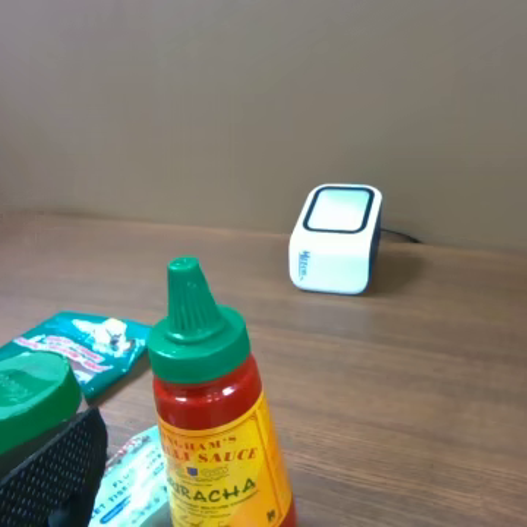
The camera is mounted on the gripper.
Suppose the arm on whichever side of the frame is closer handles the package at pixel (132, 489). Is that the right-side arm?
Answer:
no
Scanning the photo from right to left, which object comes up first: the package at pixel (132, 489) or the bottle at pixel (227, 473)?
Answer:
the bottle
